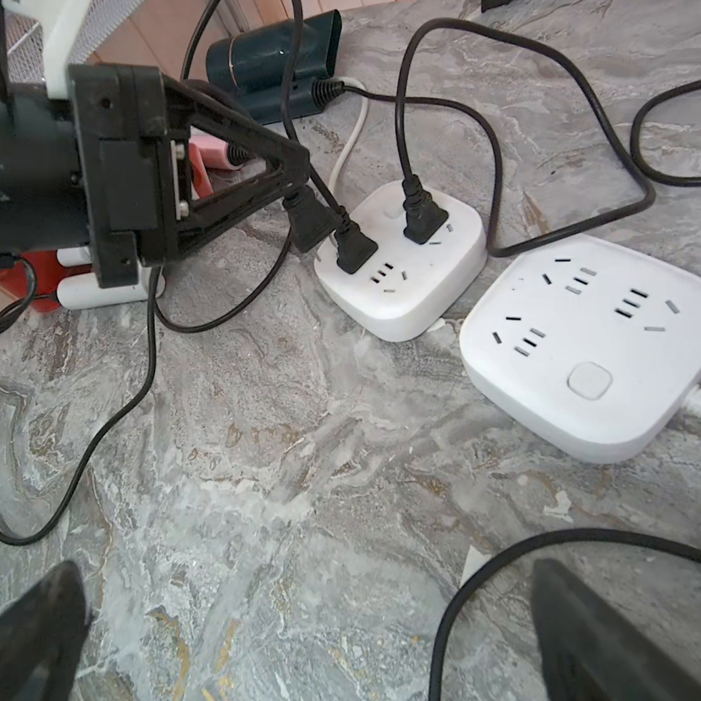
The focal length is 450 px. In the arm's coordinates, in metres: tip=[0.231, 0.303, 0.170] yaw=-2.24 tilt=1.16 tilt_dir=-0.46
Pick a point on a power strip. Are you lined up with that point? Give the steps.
Power strip: at (407, 284)
Spot straight below the gripper: (461, 650)
Offset right in the picture ≈ 0.007 m, after correcting for the viewing angle (in raw pixels, the point is left of the landing spot)
Offset up in the picture ≈ 0.176 m
Picture right, in the arm's axes = (cos(yaw), sin(yaw)) = (cos(-2.24), sin(-2.24)) = (-0.620, -0.784)
Picture up, in the arm's axes = (-sin(yaw), cos(yaw)) = (0.784, -0.620)
Move = offset right * picture right + offset up * picture up = 0.007 * (-0.620, -0.784) + 0.176 * (0.784, -0.620) = (0.134, -0.115) m
Goal = tip + move = (0.231, 0.303) + (0.134, -0.115) = (0.365, 0.188) m
Length of the move = sqrt(0.134^2 + (-0.115)^2) = 0.177 m
Lined up (within 0.02 m)? 0.177 >= 0.02, so no
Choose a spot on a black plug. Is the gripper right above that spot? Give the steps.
Black plug: at (425, 217)
Spot straight below the gripper: (461, 650)
Offset right in the picture ≈ 0.028 m, after correcting for the viewing angle (in raw pixels, the point is left of the landing spot)
Offset up in the picture ≈ 0.210 m
Picture right, in the arm's axes = (cos(yaw), sin(yaw)) = (cos(-2.24), sin(-2.24)) = (-0.620, -0.784)
Picture up, in the arm's axes = (-sin(yaw), cos(yaw)) = (0.784, -0.620)
Move = offset right * picture right + offset up * picture up = 0.028 * (-0.620, -0.784) + 0.210 * (0.784, -0.620) = (0.147, -0.152) m
Goal = tip + move = (0.231, 0.303) + (0.147, -0.152) = (0.378, 0.151) m
Length of the move = sqrt(0.147^2 + (-0.152)^2) = 0.211 m
Lined up (within 0.02 m)? 0.211 >= 0.02, so no
